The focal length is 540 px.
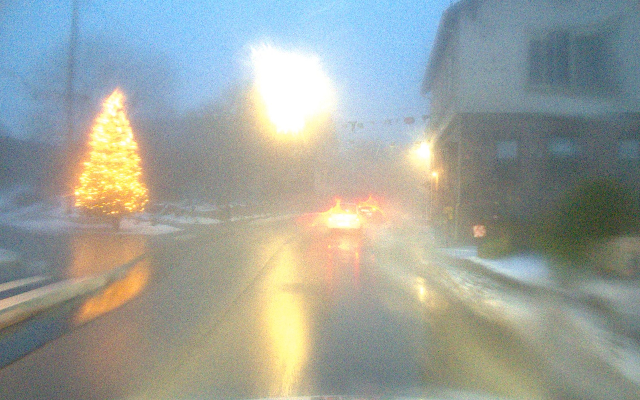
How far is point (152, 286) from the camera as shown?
28.5ft

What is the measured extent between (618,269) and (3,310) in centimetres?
833

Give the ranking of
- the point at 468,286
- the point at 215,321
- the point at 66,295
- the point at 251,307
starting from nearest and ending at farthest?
1. the point at 215,321
2. the point at 251,307
3. the point at 66,295
4. the point at 468,286

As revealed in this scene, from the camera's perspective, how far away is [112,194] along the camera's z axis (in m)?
21.4

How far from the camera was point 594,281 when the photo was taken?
9121 millimetres

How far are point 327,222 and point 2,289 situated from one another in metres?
17.4

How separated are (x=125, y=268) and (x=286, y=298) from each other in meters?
4.48

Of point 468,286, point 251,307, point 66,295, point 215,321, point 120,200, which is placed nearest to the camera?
point 215,321

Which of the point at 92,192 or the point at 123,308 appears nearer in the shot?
the point at 123,308

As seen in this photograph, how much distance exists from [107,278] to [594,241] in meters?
8.52

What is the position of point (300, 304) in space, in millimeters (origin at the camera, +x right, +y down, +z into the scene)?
(-367, 1502, 7854)

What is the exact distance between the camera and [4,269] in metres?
10.3

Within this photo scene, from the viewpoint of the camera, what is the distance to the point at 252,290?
8.84 m

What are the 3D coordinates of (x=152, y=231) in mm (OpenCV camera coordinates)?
(-7086, 1358, 22030)

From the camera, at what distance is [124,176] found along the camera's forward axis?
2212cm

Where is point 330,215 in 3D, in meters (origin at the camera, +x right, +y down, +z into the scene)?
(0.25, 0.81, 24.48)

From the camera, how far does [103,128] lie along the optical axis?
72.4ft

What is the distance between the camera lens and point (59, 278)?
8.20m

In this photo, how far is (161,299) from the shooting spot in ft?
25.6

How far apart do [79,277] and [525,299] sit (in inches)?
278

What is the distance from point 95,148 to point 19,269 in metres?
12.4

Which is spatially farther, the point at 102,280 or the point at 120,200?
the point at 120,200

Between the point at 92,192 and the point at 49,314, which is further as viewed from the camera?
the point at 92,192
